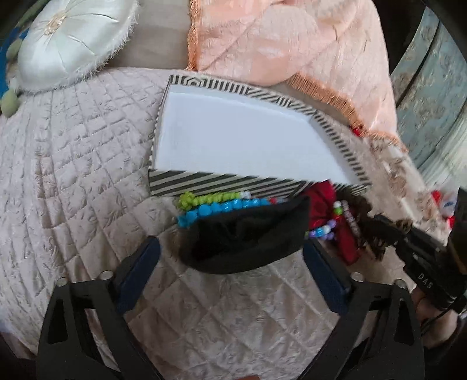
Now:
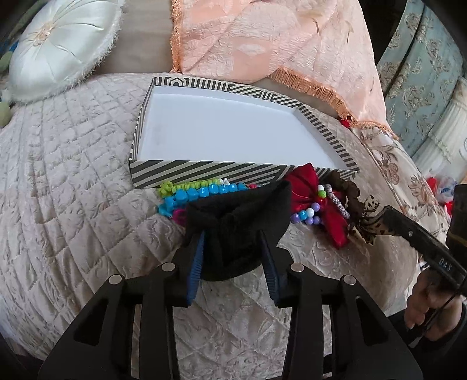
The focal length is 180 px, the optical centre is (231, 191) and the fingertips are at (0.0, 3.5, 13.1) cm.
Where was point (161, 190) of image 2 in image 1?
[182, 201]
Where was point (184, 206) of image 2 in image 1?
[206, 220]
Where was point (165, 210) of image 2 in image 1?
[186, 222]
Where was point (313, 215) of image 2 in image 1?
[329, 232]
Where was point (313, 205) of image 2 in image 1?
[330, 221]
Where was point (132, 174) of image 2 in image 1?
[151, 182]
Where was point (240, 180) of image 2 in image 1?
[261, 193]
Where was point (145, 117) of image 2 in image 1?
[162, 118]
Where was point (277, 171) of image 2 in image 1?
[297, 186]
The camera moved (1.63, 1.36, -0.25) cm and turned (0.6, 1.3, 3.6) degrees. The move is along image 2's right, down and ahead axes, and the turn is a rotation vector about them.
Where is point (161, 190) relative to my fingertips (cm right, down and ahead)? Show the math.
Same point in image 1: (182, 201)
Lens distortion: too large to triangulate
Depth: about 14.3 cm
Right of the camera: about -5.8 cm
Down from the camera: about -0.1 cm
From the fingertips = (right, down, depth) - fingertips = (-5.8, -0.1, 14.3) - (0.0, 3.5, 13.1) = (-5.8, -3.6, 1.2) cm
Would closing now pinch that exact spot? no
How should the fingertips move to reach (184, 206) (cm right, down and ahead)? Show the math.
Same point in image 1: (206, 220)
Lens distortion: small
With the camera's turn undone = (206, 220) rotated by (-0.6, -1.3, -3.6) degrees = (204, 224)
Shift in x = 204 - 184 = 20 px
Pixels from centre = 204 - 231 = -27 px
Depth = (focal length * move right - pixels from centre * move ahead) / shift = (180 * 1.63 - (-27) * (-0.25)) / 20 = (293.4 - 6.75) / 20 = 286.65 / 20 = 14.3 cm
Right of the camera = (x - centre x) * depth / focal length = (184 - 231) * 14.3 / 180 = -3.7 cm
Down from the camera = (y - centre y) * depth / focal length = (206 - 191) * 14.3 / 180 = 1.2 cm
From the fingertips = (right, down, depth) - fingertips = (-3.7, 1.2, 14.3) - (0.0, 3.5, 13.1) = (-3.7, -2.3, 1.2) cm
Would closing now pinch that exact spot? no
